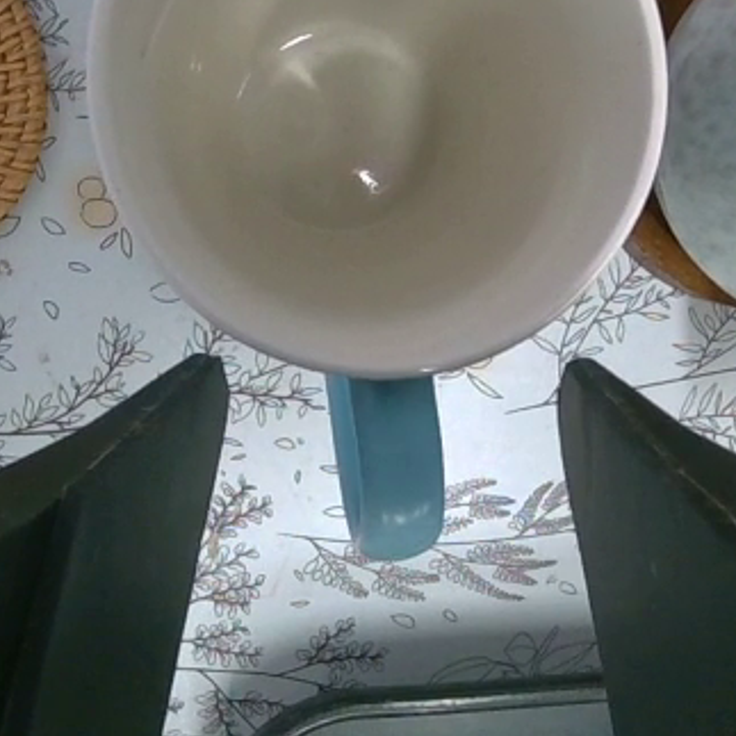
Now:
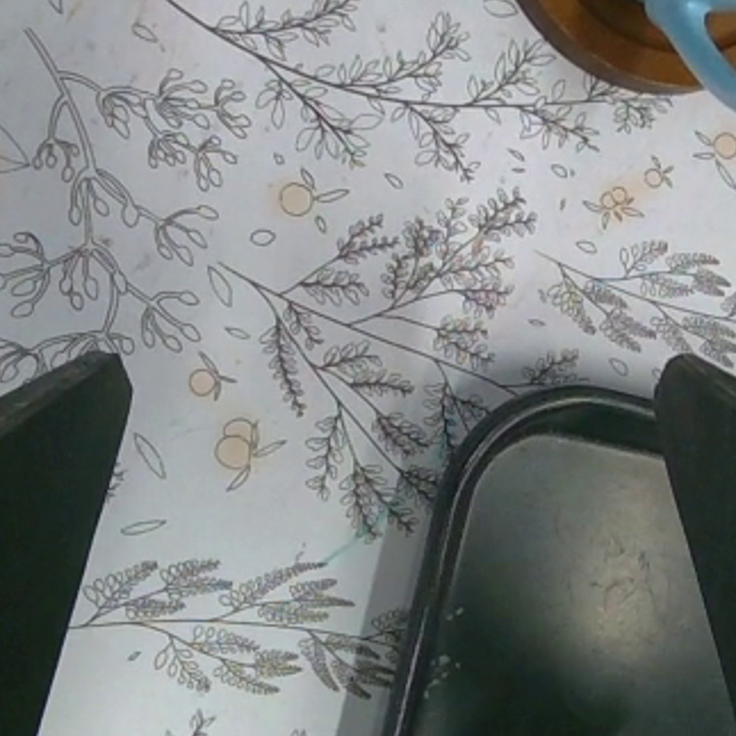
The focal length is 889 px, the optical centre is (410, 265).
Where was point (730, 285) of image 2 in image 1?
[515, 502]
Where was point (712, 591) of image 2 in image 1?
on the gripper
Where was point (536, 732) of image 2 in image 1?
out of view
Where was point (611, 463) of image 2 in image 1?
[417, 718]
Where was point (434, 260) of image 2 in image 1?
hidden
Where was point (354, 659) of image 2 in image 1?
out of view
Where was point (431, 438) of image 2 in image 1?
out of view
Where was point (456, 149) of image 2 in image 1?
hidden
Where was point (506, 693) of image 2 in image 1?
out of view
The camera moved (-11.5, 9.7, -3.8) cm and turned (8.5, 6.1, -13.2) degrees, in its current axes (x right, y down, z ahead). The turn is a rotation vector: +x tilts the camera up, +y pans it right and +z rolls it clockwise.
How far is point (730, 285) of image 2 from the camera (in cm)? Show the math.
In image 1: (515, 502)
Lens distortion: small
With the camera's turn undone = (515, 502) rotated by (-8.5, -6.1, 13.2) degrees = (348, 656)
Parallax in x = 348 - 730 = -382 px
Pixels from centre = 348 - 410 = -62 px
Depth = (focal length × move right - pixels from centre × move ahead) / parallax = (889 × (-11.5) - (-62) × (-3.8)) / (-382) = (-10223.5 - 235.6) / (-382) = -10459.1 / (-382) = 27.4 cm
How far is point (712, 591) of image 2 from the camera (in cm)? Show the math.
In image 1: it moves with the camera, so can't triangulate
Depth by eye ≈ 12.8 cm
